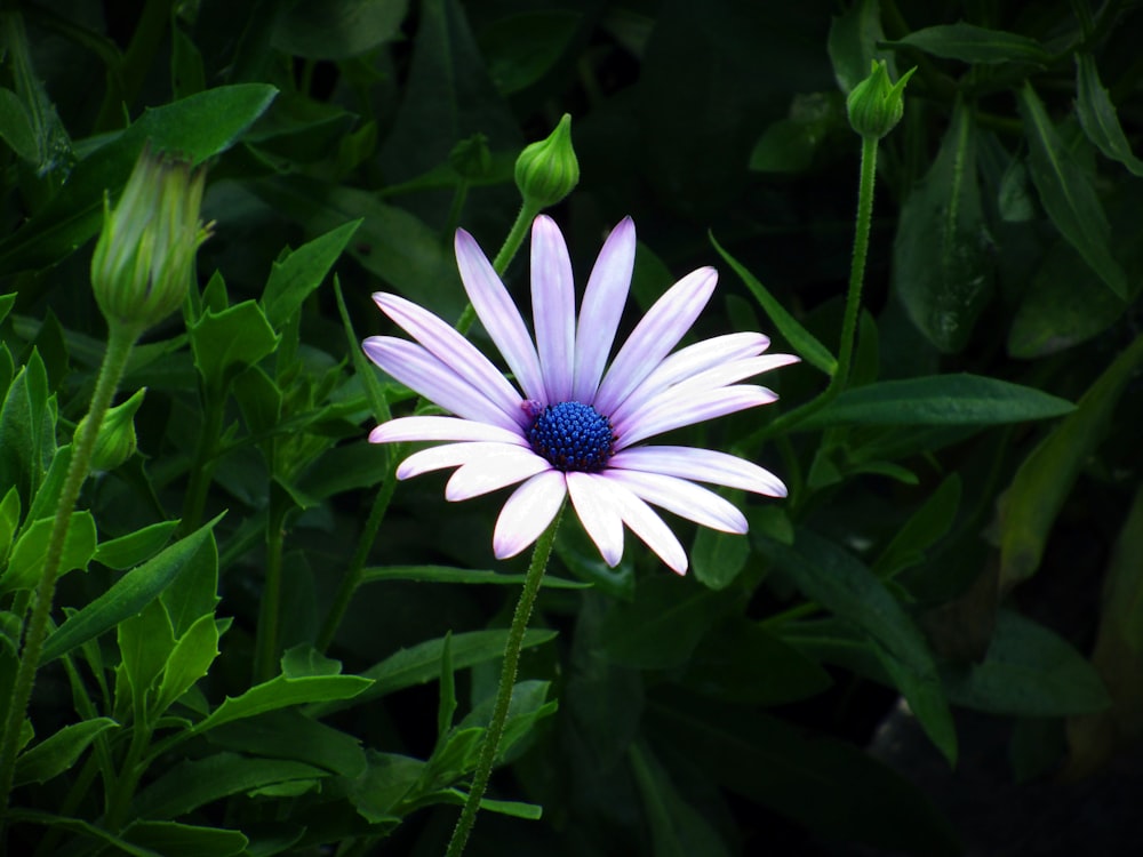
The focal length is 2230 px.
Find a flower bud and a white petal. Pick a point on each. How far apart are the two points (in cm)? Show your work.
Flower bud: at (149, 242), depth ≈ 27.8 cm
White petal: at (604, 309), depth ≈ 34.5 cm
Offset across the image ≈ 5.8 cm
Depth offset = 34.5 - 27.8 = 6.7 cm
Straight-line distance = √(offset across the image² + depth offset²) = √(5.8² + 6.7²) = 8.9 cm
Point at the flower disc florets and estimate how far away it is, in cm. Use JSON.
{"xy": [573, 437], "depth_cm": 33.6}
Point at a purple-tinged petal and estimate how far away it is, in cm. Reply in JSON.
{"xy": [552, 306], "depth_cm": 33.9}
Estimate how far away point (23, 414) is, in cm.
33.9
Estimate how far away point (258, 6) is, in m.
0.454
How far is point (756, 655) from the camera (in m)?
0.504
